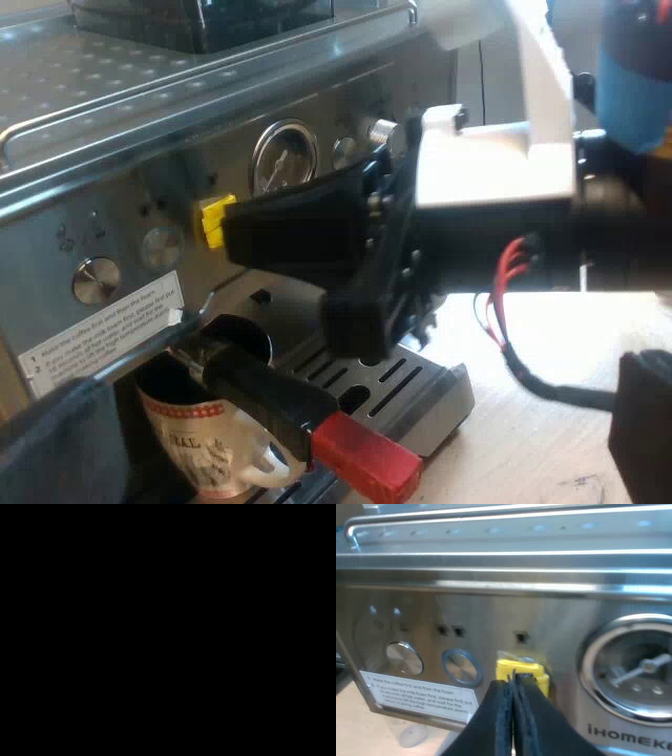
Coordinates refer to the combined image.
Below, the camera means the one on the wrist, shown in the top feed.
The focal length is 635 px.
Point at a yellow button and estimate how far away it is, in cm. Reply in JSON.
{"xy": [215, 219], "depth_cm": 27.0}
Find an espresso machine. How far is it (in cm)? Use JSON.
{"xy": [126, 126], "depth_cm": 23.3}
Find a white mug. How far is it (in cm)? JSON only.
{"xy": [210, 447], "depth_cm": 37.1}
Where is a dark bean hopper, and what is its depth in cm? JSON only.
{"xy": [210, 21], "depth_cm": 30.4}
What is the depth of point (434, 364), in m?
0.513
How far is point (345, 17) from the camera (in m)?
0.330
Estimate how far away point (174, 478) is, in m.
0.429
